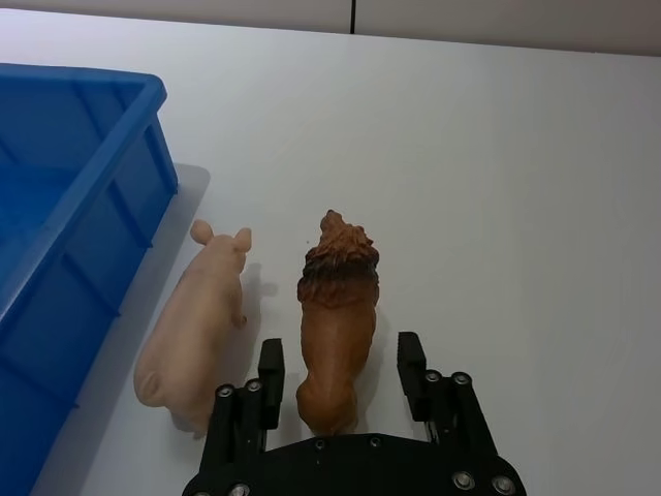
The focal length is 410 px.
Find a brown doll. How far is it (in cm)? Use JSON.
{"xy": [338, 284], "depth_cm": 15.6}
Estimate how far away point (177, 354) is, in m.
0.150
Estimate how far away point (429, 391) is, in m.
0.144
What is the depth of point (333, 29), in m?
0.430
